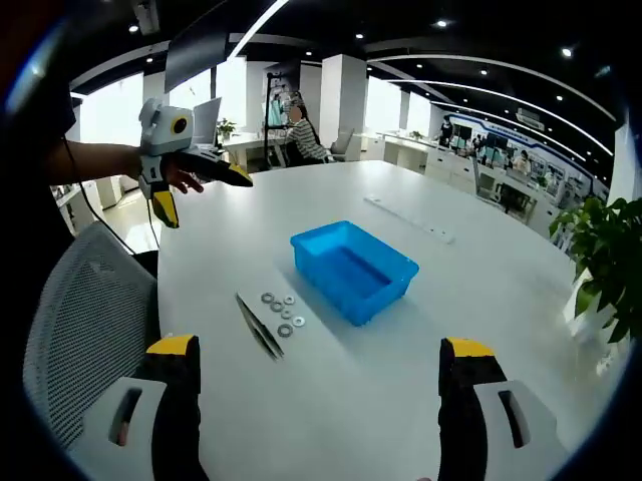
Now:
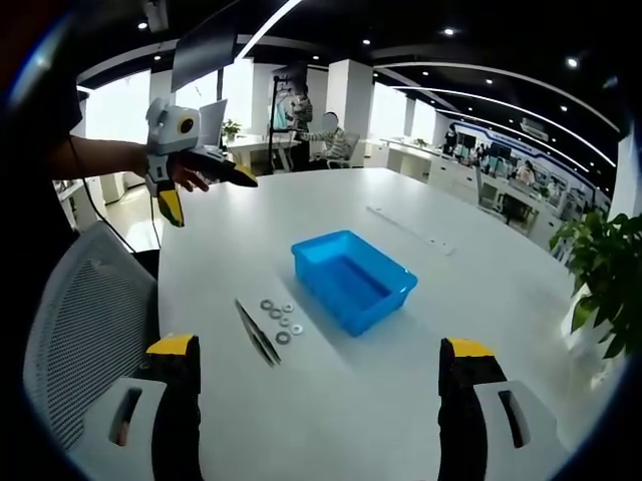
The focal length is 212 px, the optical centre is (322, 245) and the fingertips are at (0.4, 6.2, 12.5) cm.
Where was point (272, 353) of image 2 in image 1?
[275, 347]
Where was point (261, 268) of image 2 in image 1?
[261, 262]
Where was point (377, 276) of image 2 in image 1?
[378, 265]
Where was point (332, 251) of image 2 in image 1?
[332, 241]
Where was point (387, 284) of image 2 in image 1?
[388, 273]
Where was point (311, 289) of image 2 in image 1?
[312, 280]
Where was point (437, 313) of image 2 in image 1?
[439, 301]
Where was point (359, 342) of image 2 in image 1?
[362, 331]
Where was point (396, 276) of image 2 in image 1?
[397, 264]
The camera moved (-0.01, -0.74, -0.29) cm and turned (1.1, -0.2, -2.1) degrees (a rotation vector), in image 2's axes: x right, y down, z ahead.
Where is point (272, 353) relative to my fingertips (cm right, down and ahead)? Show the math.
In image 1: (275, 347)
Lens distortion: too large to triangulate
Depth ≈ 22.6 cm
Right of the camera ≈ -5.9 cm
Down from the camera ≈ 13.1 cm
Offset = (right, down, depth) - fingertips = (-5.9, 13.1, 22.6) - (0.4, 6.2, 12.5) = (-6.3, 6.9, 10.1) cm
Between the fingers? no
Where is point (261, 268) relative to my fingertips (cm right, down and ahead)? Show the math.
In image 1: (261, 262)
Lens distortion: small
Corrected for the turn = (261, 262) rotated by (-1.1, 0.2, 2.1) degrees = (261, 264)
Disparity in y = 264 - 268 = -4 px, too small to triangulate
Depth ≈ 36.0 cm
Right of the camera ≈ -10.6 cm
Down from the camera ≈ 4.0 cm
Offset = (right, down, depth) - fingertips = (-10.6, 4.0, 36.0) - (0.4, 6.2, 12.5) = (-11.0, -2.2, 23.5) cm
Between the fingers? no
